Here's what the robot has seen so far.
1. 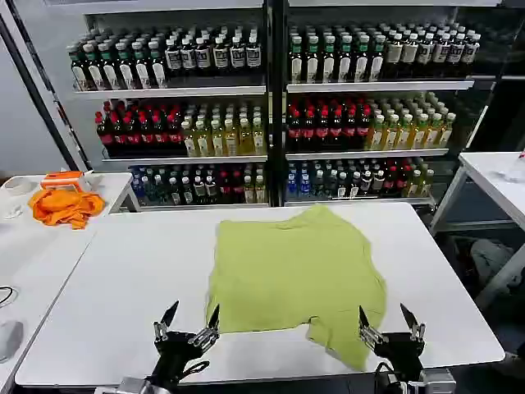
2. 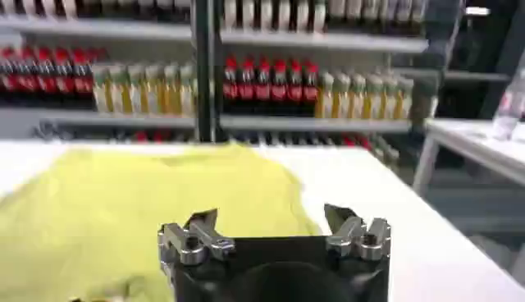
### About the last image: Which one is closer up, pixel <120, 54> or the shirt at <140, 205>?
The shirt at <140, 205>.

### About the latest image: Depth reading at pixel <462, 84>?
206.8 centimetres.

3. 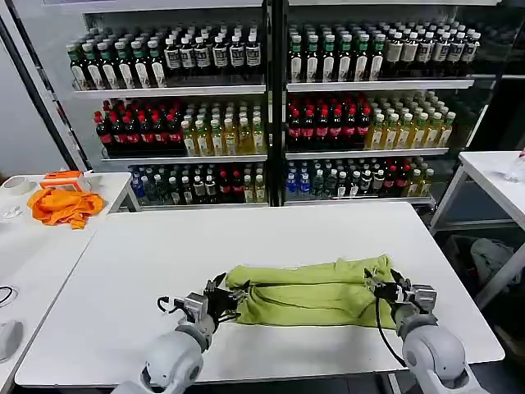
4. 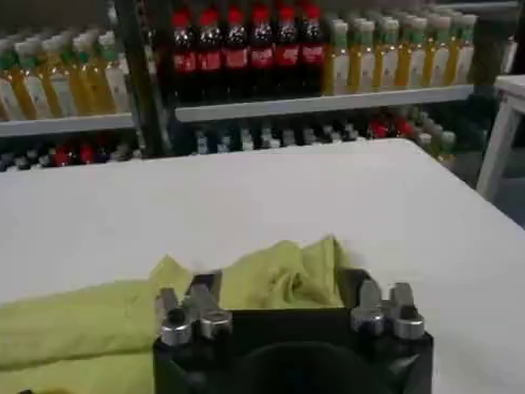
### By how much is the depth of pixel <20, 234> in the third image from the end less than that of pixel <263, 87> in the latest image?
69.9 centimetres.

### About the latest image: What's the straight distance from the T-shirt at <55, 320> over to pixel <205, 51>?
83.4 centimetres.

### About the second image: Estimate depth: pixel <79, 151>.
49.4 centimetres.

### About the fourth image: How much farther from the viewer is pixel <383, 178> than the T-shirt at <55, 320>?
18.2 centimetres.

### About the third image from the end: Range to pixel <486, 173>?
204.8 centimetres.

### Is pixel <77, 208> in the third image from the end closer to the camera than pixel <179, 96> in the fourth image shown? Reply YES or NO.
YES.

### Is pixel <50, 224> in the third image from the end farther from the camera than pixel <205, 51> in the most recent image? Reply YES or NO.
NO.

